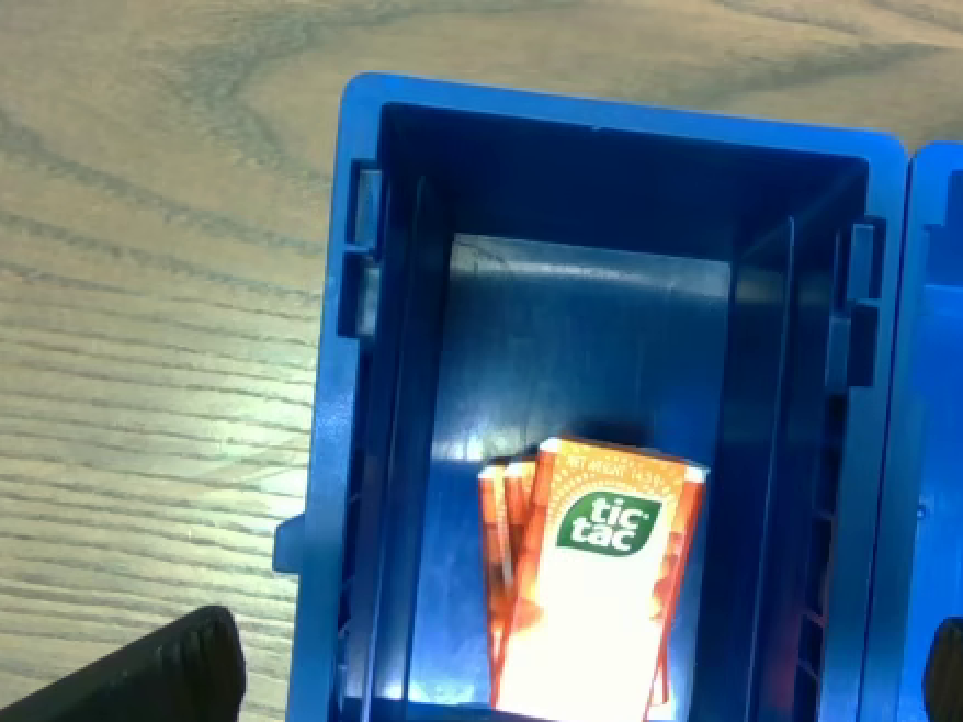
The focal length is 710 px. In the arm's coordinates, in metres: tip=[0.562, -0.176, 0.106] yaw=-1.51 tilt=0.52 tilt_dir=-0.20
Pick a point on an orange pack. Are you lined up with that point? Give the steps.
Orange pack: at (615, 497)
Going straight down, the gripper lands at: (548, 572)
Gap right in the image ≈ 0.013 m
Gap up in the image ≈ 0.017 m
Image right, in the arm's axes = (cos(yaw), sin(yaw)) = (cos(-1.51), sin(-1.51)) = (0.061, -0.998)
Image up, in the arm's axes = (-sin(yaw), cos(yaw)) = (0.998, 0.061)
Move = gap right · image right + gap up · image up = 0.013 · (0.061, -0.998) + 0.017 · (0.998, 0.061) = (0.018, -0.012) m
Target = tip + move = (0.562, -0.176) + (0.018, -0.012) = (0.580, -0.188) m
Length of the move = √(0.018² + (-0.012)²) = 0.022 m
Lined up (within 0.02 m)? 0.022 ≥ 0.02, so no
